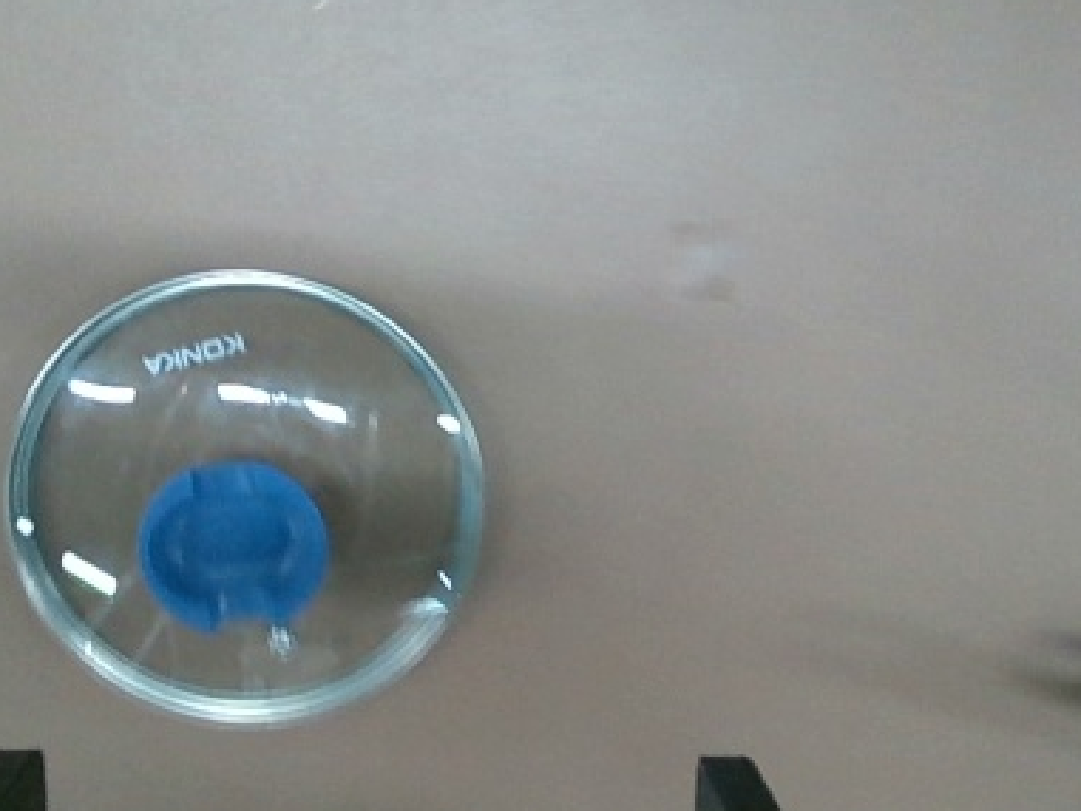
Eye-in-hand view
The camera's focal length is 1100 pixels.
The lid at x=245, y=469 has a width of 17.8cm.
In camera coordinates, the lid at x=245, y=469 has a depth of 39.9cm.
